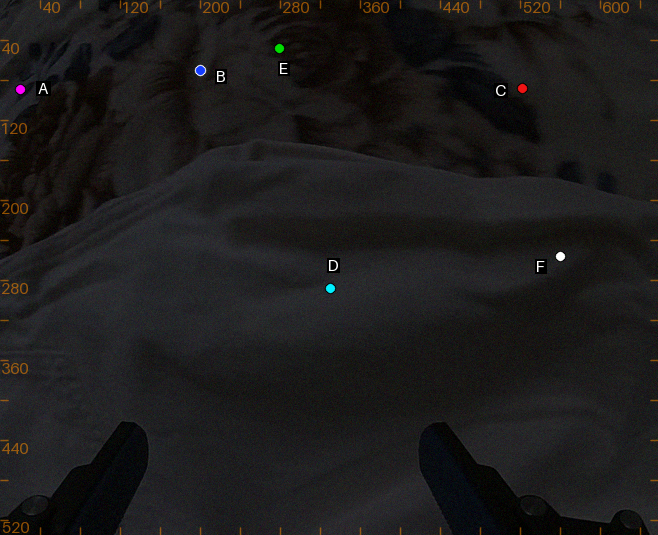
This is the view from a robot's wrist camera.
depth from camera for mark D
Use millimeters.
The depth is 170mm.
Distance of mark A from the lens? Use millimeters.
It's 241mm away.
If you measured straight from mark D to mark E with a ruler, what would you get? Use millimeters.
The distance is about 150mm.
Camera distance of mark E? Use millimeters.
Depth: 207mm.
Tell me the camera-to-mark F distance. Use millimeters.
About 161mm from the camera.
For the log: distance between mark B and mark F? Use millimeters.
Estimated: 229mm.
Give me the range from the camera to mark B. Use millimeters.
216mm from the camera.
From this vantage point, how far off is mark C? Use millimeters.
About 187mm from the camera.
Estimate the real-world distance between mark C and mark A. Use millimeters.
I'd say 391mm.
